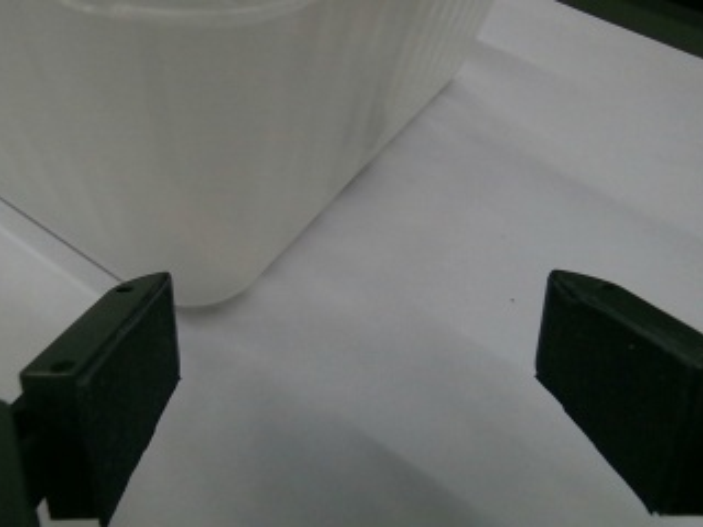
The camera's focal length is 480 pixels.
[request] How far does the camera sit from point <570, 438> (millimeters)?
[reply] ~143mm
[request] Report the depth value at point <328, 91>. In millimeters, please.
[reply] ~115mm
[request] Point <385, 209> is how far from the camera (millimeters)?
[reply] ~189mm
